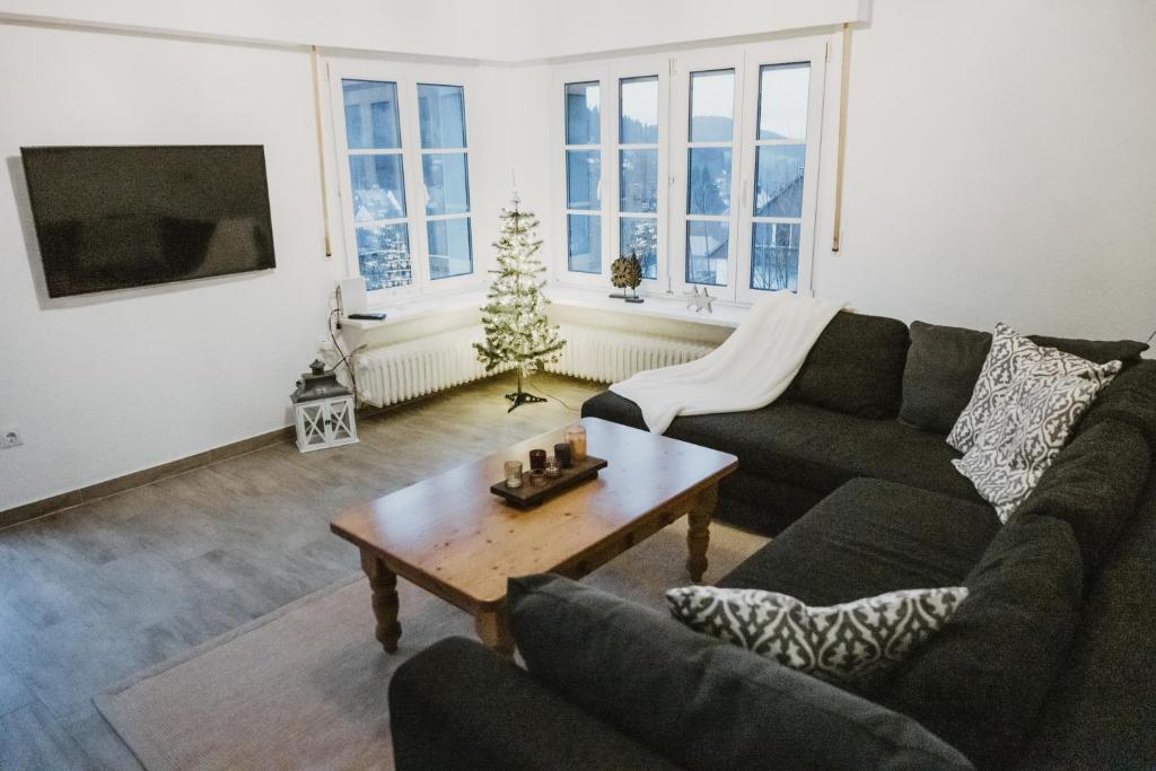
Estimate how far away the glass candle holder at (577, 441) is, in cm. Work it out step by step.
Edges: (573, 426), (581, 460)
Real size ≈ 12.9 cm
Size in pixels = √((581 − 573)² + (460 − 426)²) = 35 px
Focal length ≈ 820 px
Distance from the camera = focal length × real size / size in pixels = 820 × 12.9 / 35 = 302.2 cm
